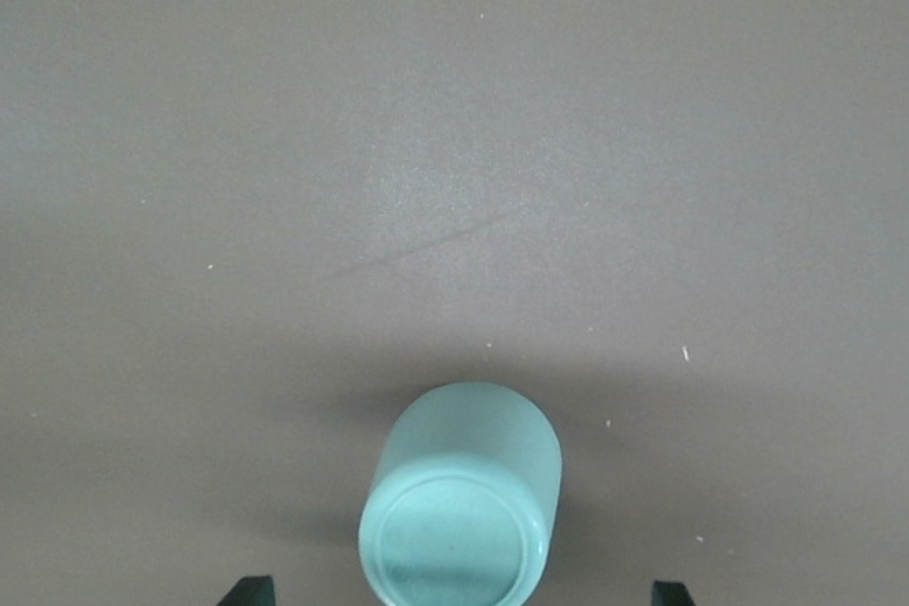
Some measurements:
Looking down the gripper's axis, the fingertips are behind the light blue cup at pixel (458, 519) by 23mm.
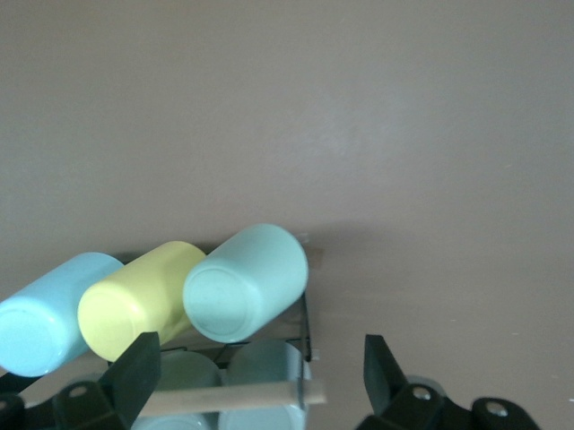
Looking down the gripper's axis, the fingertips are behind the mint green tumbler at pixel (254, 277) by 55mm.
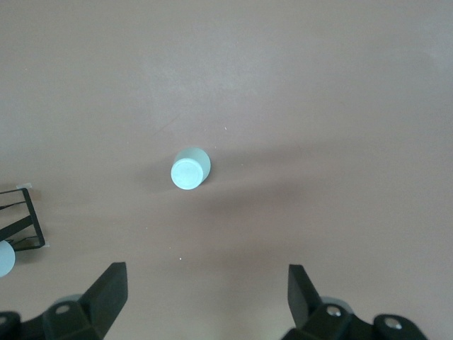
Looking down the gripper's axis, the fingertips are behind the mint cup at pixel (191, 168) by 318mm.
